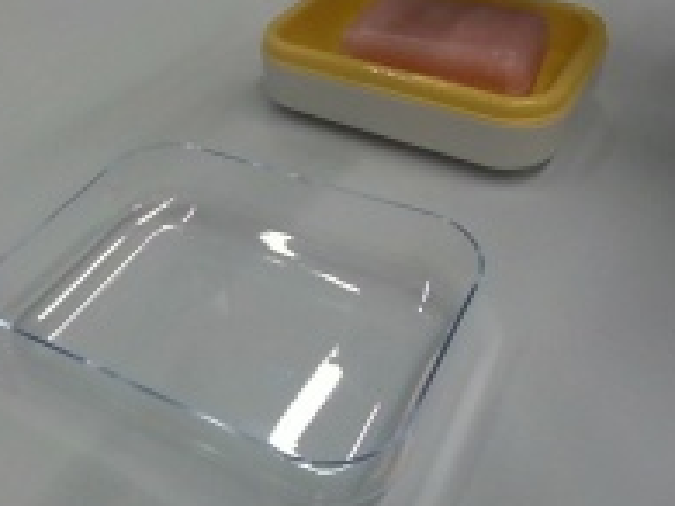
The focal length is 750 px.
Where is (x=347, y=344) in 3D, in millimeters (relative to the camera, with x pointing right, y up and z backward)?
(3, -28, -234)

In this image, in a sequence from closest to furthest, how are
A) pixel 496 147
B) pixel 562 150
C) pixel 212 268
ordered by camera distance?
pixel 212 268
pixel 496 147
pixel 562 150

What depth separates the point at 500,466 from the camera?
205mm

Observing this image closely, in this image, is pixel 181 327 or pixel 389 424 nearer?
pixel 389 424

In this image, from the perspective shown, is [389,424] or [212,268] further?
[212,268]

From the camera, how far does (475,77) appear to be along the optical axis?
28.6 cm

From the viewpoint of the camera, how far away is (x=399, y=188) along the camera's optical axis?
0.291 metres

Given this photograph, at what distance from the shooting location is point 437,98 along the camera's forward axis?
0.921 ft

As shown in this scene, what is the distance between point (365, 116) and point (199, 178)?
0.244ft

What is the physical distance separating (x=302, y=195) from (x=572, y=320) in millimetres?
94

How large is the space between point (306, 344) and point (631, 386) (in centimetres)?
9.3

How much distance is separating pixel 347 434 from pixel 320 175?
0.119 m

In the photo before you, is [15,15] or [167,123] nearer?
[167,123]

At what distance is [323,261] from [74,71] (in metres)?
0.188

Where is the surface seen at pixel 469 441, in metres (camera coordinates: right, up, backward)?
(0.035, -0.050, -0.210)

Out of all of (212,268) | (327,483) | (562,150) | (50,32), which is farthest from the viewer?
(50,32)

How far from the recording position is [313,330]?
0.779 feet

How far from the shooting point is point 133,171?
265mm

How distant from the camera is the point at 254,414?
0.704 ft

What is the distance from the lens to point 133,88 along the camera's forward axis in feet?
1.144

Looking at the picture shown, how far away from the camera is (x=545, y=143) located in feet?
0.925

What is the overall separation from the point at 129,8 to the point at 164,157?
19.1cm

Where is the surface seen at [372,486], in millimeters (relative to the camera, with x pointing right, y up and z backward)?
(8, -56, -187)
